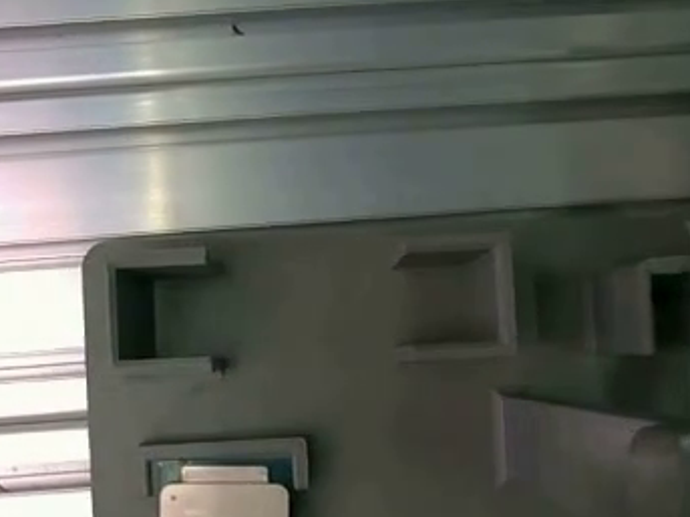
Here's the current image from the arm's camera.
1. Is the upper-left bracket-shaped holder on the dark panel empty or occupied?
It is empty
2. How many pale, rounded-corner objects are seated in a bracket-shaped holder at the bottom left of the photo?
One
3. Please report the distance between the lens and the slotted metal worktop at (x=274, y=23).
0.298 m
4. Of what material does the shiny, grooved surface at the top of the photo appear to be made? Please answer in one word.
Metal
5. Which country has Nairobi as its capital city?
Kenya
6. From the grey holder tray at (x=332, y=326), how far is the slotted metal worktop at (x=274, y=23)?
0.114 m
